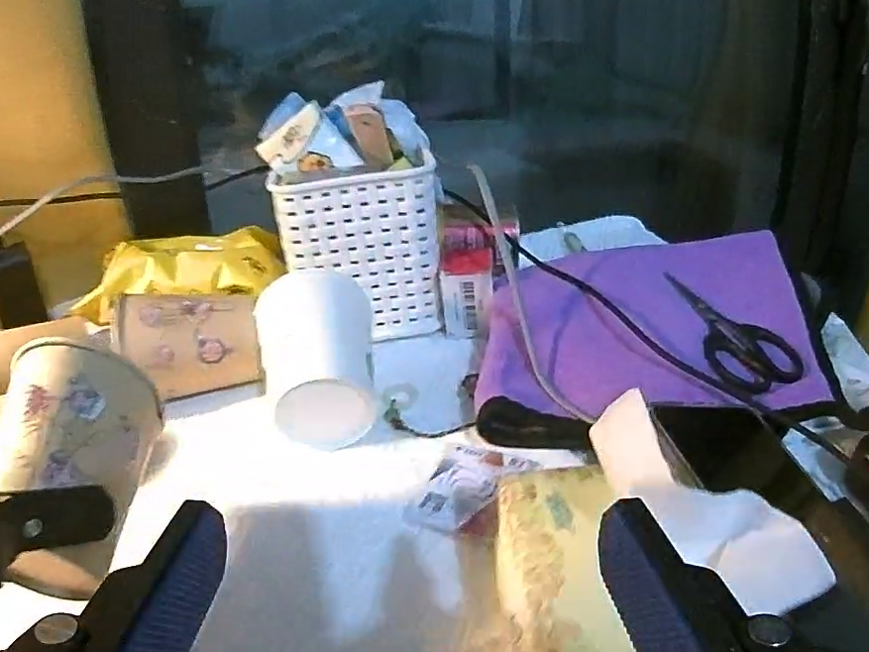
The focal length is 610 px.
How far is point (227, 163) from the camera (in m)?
0.485
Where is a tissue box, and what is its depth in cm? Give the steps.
Location: (186, 344)
Edges: (186, 296), (186, 395)
Size in the image = 395 − 296 = 99 px
Physical size ≈ 5.8 cm
Distance = focal length × physical size / size in the image = 610 × 5.8 / 99 = 35.7 cm
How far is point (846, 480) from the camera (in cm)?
24.2
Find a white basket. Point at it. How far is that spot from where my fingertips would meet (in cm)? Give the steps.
Where the fingertips would meet: pixel (418, 511), depth ≈ 12.9 cm
White basket: pixel (369, 228), depth ≈ 35.9 cm
Forward = object depth − fingertip depth = 35.9 − 12.9 = 23.0 cm
Right of the fingertips ≈ -2.8 cm
Down from the fingertips ≈ -10.4 cm
Total distance = √(forward² + right² + down²) = √(23.0² + (-2.8)² + (-10.4)²) = 25.4 cm
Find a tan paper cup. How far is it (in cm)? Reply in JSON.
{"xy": [82, 415], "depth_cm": 19.8}
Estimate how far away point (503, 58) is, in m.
0.609
